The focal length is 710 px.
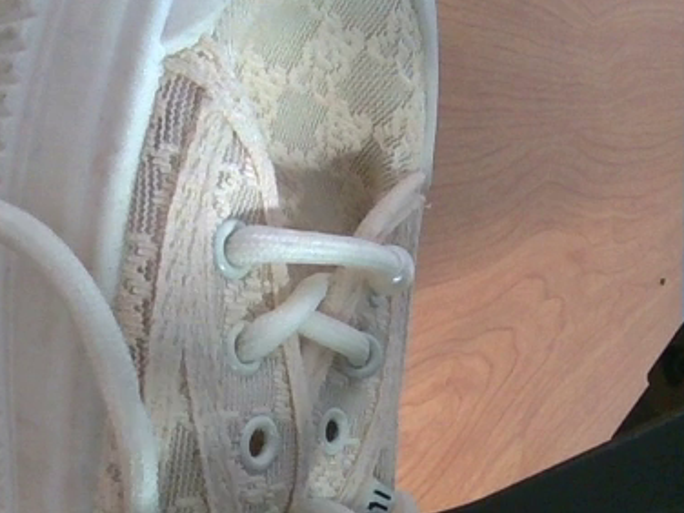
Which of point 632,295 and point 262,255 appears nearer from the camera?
point 262,255

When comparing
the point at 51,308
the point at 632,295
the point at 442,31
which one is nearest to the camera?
the point at 51,308

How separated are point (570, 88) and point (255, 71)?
11.09 inches

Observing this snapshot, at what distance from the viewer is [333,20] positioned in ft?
0.442

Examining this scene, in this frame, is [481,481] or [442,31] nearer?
[442,31]

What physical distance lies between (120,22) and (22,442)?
0.207 ft

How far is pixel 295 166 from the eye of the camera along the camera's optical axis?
0.468 ft

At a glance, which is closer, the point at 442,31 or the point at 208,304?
the point at 208,304

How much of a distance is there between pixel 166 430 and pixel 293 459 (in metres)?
0.031

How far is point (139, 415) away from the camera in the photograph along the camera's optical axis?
0.089 metres

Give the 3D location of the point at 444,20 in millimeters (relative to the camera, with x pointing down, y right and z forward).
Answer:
(-82, 36, 264)

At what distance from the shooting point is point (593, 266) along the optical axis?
1.368ft

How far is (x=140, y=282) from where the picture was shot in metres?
0.095

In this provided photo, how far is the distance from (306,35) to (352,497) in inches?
3.39

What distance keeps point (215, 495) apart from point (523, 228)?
0.830 feet

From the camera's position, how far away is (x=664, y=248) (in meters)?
0.558

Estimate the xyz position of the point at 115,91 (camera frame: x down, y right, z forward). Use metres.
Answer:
(-0.023, -0.031, 0.098)

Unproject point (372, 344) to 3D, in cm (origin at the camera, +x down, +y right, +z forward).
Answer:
(1.7, 0.6, 13.5)

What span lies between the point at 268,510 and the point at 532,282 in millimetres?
252

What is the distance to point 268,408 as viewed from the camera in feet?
0.369

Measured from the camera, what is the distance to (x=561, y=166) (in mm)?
368

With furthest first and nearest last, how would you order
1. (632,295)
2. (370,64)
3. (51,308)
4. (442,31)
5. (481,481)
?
(632,295)
(481,481)
(442,31)
(370,64)
(51,308)

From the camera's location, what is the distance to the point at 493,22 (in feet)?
0.977
